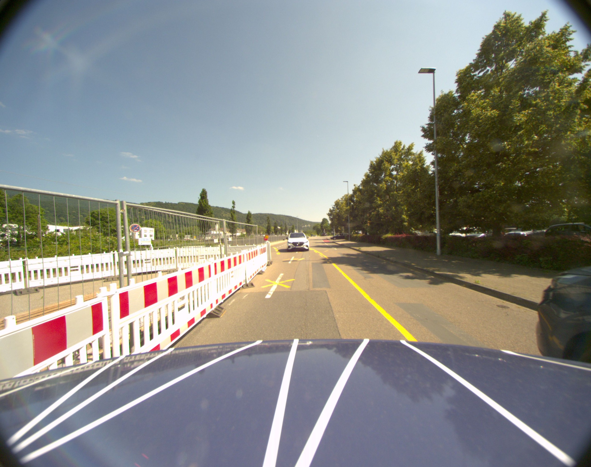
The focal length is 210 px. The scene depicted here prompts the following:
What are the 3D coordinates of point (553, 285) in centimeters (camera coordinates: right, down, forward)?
(684, 133, 554)

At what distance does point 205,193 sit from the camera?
19.7m

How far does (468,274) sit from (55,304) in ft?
41.9

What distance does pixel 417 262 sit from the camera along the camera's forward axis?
34.2 feet

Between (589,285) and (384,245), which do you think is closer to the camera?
(589,285)

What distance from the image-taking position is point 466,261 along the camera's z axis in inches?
381

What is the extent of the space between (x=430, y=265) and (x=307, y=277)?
5.73m

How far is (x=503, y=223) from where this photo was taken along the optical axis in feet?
36.7

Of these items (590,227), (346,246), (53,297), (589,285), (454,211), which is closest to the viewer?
(589,285)

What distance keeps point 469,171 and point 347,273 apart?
21.8 ft

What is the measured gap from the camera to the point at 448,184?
35.8 ft

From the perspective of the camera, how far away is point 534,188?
25.4 ft

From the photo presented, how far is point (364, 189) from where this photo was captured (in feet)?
88.3

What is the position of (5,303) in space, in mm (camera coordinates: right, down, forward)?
(-8561, 1978, 6095)

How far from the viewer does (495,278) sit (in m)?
6.74

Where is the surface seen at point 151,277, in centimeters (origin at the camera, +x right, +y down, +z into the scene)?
(-634, 182, 903)

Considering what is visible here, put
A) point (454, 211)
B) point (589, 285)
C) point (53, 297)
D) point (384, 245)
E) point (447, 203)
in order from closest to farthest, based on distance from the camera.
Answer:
point (589, 285) → point (53, 297) → point (454, 211) → point (447, 203) → point (384, 245)

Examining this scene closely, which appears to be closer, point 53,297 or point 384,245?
point 53,297

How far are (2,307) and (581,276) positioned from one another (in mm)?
16232

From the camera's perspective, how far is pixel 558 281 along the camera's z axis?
591cm

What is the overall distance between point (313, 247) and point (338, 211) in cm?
3067

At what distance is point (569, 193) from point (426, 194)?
519 cm

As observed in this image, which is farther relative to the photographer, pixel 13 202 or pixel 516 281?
pixel 13 202
